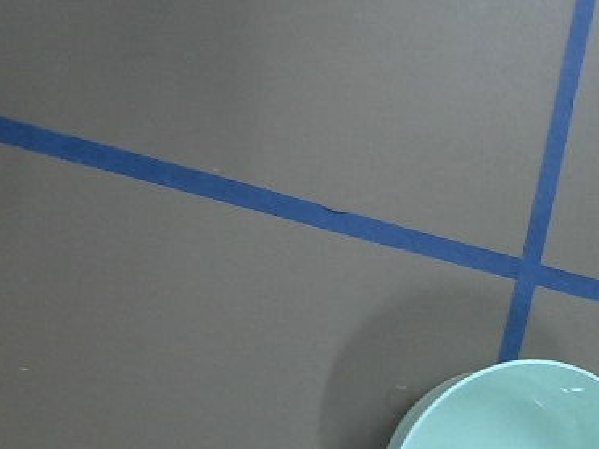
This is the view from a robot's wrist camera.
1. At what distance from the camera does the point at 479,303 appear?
330 mm
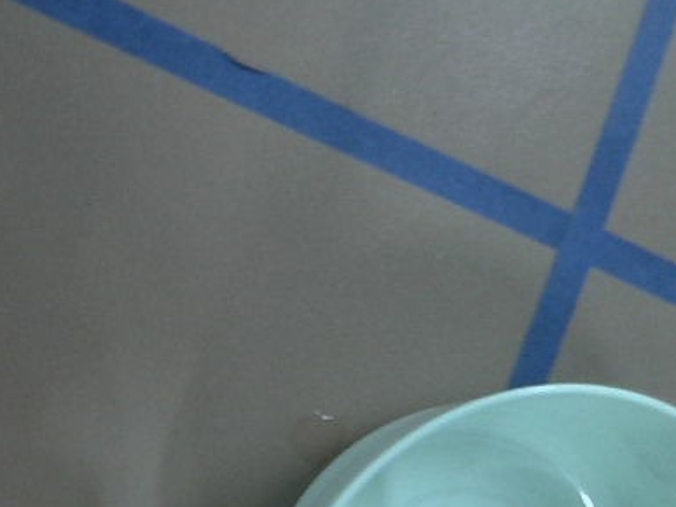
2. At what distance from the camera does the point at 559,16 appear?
199 mm
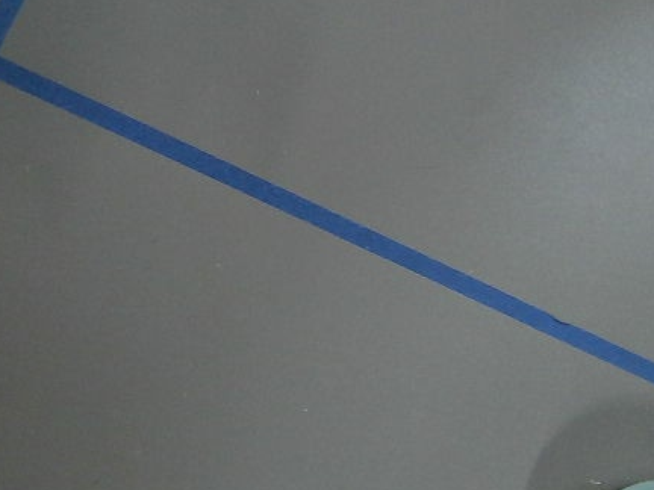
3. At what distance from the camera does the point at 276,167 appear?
343 mm
